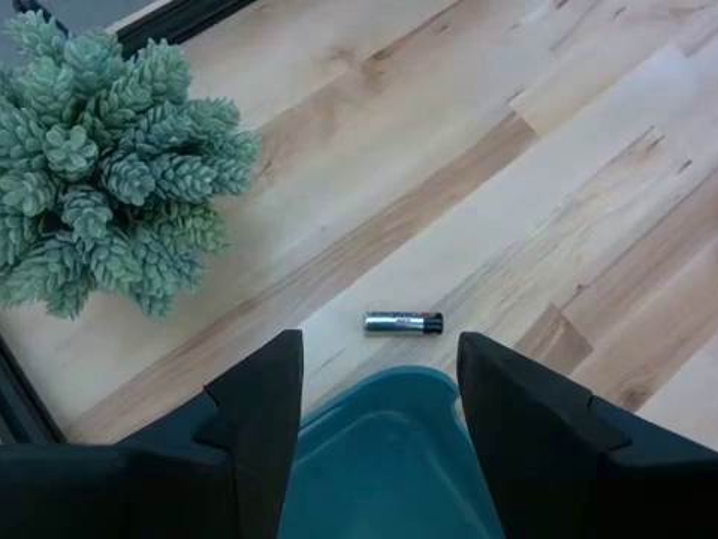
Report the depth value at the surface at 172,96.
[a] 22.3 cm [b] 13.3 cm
[a] 22.3 cm
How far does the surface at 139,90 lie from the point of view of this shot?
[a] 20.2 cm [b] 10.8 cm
[a] 20.2 cm
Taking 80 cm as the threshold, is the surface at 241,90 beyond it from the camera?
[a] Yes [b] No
[b] No
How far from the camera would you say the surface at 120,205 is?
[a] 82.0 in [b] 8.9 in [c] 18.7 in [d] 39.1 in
[b] 8.9 in
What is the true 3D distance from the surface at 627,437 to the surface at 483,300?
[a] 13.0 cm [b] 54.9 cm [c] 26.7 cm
[c] 26.7 cm
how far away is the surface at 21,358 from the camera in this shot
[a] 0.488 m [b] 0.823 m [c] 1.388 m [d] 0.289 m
[d] 0.289 m
